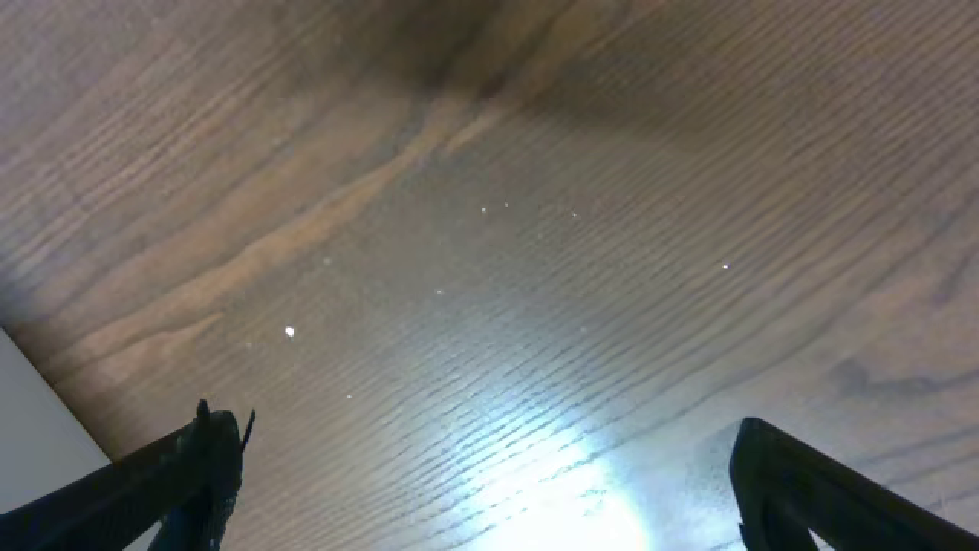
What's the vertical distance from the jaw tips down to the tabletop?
~14.6 centimeters
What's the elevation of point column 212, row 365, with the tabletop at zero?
~0.0 centimeters
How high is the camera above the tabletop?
~23.5 centimeters
